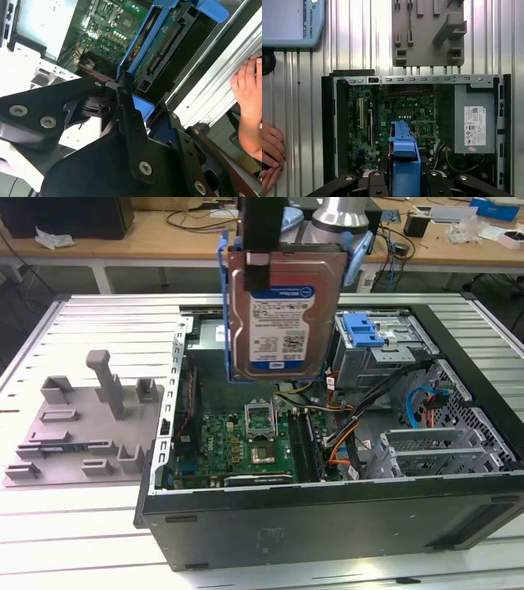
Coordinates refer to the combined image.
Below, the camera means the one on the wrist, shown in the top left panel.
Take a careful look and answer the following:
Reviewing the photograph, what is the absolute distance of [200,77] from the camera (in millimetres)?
314

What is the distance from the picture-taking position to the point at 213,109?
573mm

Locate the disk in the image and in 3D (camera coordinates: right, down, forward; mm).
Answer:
[164, 53], at (26, -33, 122)

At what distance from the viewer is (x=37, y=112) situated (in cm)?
7.1

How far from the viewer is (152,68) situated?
0.13 m

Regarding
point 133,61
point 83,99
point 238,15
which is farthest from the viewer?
point 238,15

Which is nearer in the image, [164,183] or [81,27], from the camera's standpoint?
[164,183]

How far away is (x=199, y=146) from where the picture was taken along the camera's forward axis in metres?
0.11

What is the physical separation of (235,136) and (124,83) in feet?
2.59

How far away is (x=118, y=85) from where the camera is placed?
132mm

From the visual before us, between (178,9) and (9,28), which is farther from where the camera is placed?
(9,28)

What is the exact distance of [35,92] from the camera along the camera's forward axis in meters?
0.08

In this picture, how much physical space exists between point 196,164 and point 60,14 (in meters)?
0.29

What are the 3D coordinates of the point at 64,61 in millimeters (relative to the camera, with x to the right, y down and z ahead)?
(-143, -77, 347)

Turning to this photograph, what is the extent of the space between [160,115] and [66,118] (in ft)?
0.25

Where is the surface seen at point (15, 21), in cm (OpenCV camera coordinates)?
(-19.1, -12.5, 26.7)

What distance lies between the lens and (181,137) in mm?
97

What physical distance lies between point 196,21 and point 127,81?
0.223 feet
